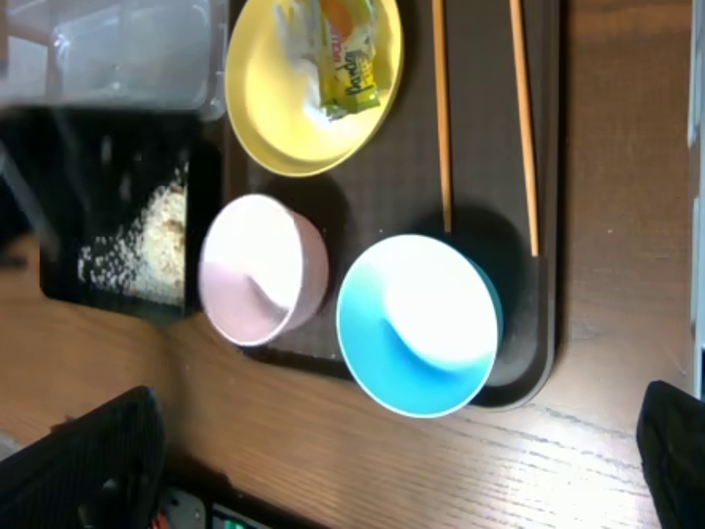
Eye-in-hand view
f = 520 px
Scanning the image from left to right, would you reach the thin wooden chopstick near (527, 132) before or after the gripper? after
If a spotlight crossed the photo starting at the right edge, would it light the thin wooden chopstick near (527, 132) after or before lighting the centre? before
